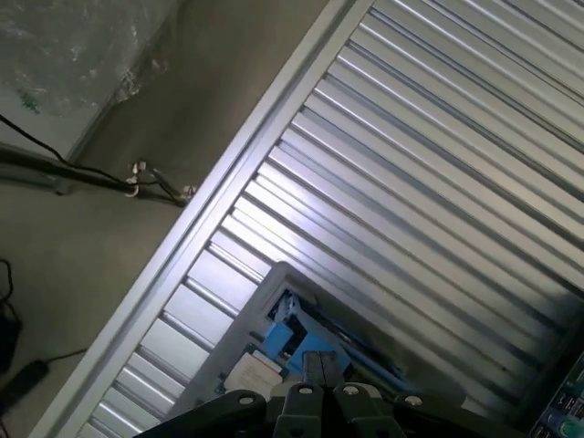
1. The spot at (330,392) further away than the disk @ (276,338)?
No
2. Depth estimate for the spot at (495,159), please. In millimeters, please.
Roughly 341 mm
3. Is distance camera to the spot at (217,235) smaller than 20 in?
Yes
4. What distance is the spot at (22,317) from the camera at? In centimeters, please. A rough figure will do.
Roughly 118 cm
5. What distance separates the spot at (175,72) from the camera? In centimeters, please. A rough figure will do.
Roughly 121 cm
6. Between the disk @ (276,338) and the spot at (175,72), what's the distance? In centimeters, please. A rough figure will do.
Roughly 124 cm
